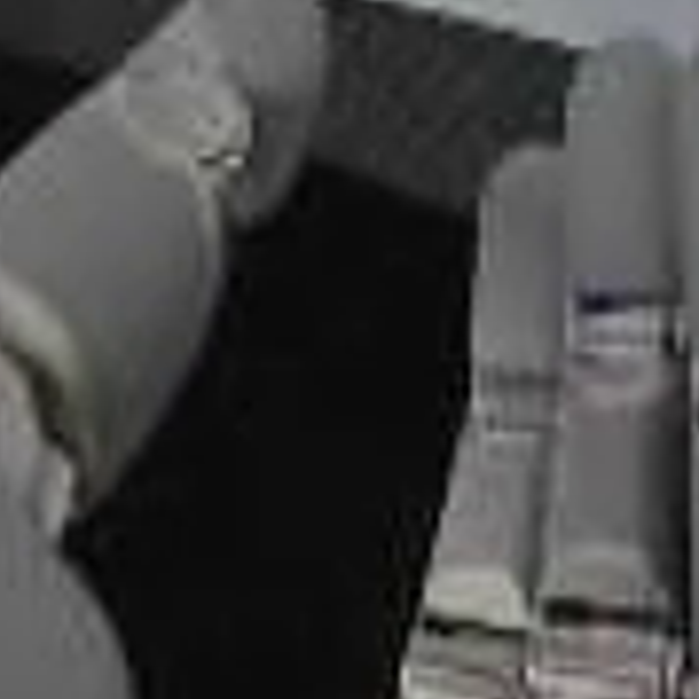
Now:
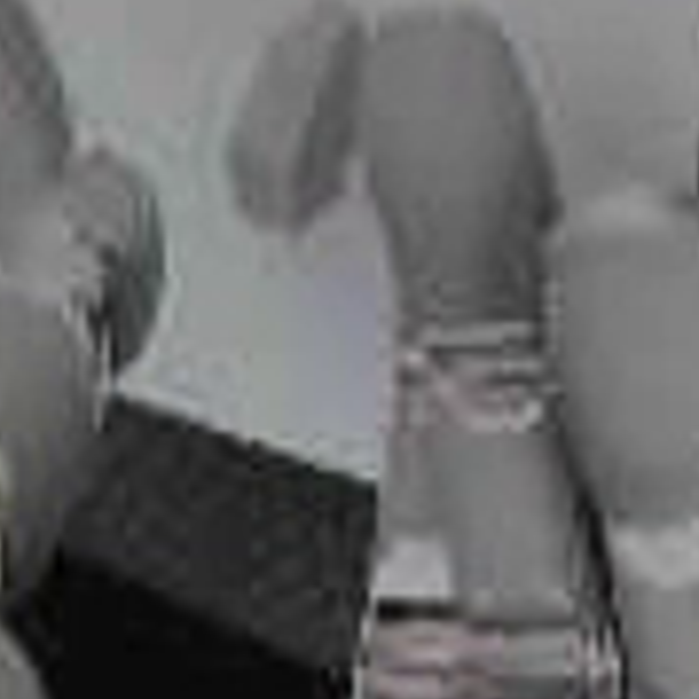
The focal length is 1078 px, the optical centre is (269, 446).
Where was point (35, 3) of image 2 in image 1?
out of view
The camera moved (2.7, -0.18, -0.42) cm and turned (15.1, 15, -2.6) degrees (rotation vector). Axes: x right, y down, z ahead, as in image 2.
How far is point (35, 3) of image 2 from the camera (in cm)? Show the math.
In image 1: out of view, so can't triangulate
Estimated depth ≈ 19.3 cm
